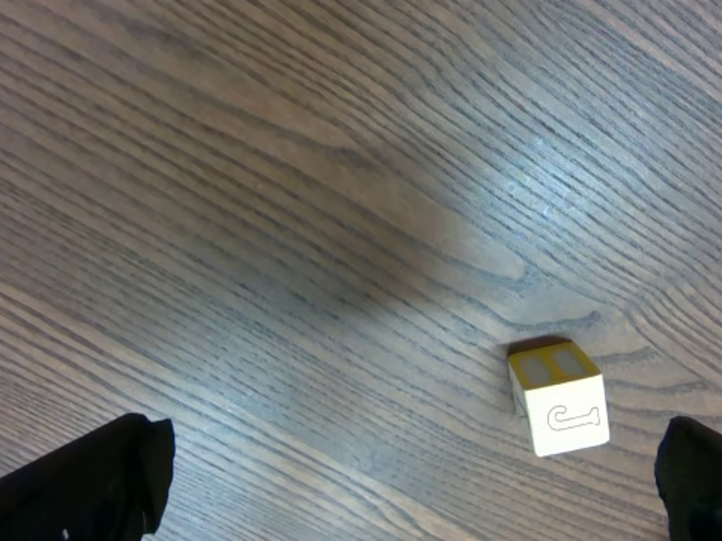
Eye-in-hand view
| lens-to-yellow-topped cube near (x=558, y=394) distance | 176 mm |
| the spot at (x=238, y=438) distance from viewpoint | 223 mm |
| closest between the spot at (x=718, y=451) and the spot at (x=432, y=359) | The spot at (x=718, y=451) |
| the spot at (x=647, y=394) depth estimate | 207 mm |
